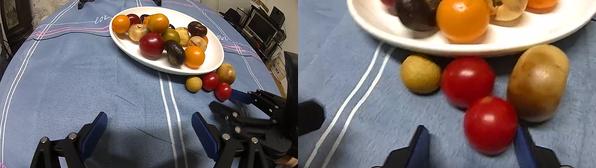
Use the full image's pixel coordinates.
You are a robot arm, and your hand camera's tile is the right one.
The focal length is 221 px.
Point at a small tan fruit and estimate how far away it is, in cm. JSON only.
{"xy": [420, 74], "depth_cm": 13.5}
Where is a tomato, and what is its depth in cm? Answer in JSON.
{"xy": [467, 81], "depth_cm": 12.5}
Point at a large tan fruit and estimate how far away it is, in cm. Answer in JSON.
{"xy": [538, 82], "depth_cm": 10.6}
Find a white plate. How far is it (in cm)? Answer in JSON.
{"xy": [565, 12], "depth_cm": 17.8}
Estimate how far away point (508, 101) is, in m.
0.12
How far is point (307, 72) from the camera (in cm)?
16.1
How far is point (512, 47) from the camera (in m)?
0.12
